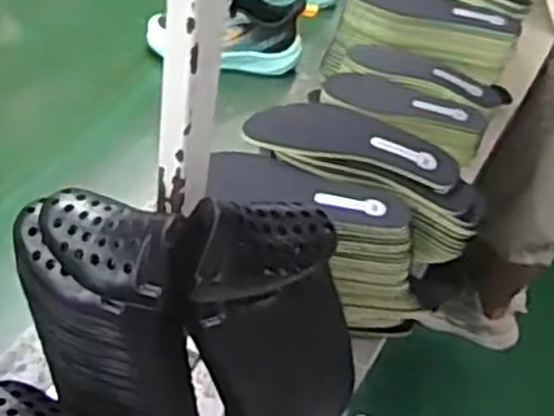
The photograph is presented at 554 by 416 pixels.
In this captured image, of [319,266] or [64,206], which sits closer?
[64,206]

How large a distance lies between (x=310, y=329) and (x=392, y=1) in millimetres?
549

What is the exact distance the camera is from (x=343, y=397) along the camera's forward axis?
0.73 meters

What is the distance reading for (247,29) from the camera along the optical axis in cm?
109.3

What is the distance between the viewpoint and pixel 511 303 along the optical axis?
164.7 centimetres

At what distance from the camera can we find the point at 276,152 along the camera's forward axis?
0.76 m

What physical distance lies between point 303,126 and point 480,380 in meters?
1.01

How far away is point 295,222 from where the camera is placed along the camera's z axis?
58.3 centimetres

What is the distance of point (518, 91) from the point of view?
46.06 inches

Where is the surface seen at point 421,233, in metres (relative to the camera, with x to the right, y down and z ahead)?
(0.122, 0.024, 0.740)

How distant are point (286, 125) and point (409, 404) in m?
0.97

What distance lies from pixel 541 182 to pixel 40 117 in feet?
2.66

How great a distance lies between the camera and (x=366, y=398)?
1574 mm

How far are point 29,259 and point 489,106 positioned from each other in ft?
2.04

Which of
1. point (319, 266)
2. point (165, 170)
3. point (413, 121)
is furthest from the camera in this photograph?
point (413, 121)

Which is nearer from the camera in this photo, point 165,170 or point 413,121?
point 165,170

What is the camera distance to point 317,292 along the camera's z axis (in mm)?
630

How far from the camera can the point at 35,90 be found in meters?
1.10

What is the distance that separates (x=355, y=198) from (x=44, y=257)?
11.52 inches

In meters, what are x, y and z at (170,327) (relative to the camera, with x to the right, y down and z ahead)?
(-0.080, 0.090, 0.589)

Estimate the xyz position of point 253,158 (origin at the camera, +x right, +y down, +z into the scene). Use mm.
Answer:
(-25, -45, 752)

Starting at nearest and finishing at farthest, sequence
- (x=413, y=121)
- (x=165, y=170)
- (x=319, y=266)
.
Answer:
(x=165, y=170) < (x=319, y=266) < (x=413, y=121)
